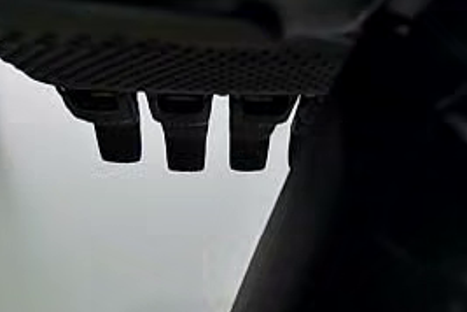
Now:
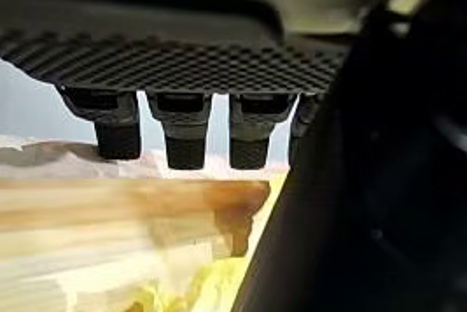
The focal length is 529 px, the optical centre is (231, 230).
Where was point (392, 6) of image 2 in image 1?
on the gripper
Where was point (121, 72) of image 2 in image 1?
on the gripper
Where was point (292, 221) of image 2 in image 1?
on the gripper
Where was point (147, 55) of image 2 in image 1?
on the gripper
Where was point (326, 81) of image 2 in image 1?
on the gripper
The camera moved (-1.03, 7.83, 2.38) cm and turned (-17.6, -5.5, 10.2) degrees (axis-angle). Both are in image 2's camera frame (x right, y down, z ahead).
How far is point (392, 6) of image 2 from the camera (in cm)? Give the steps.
Match in image 1: it moves with the camera, so can't triangulate
Estimated depth ≈ 5.4 cm
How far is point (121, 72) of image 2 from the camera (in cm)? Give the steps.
Match in image 1: it moves with the camera, so can't triangulate
Estimated depth ≈ 8.3 cm
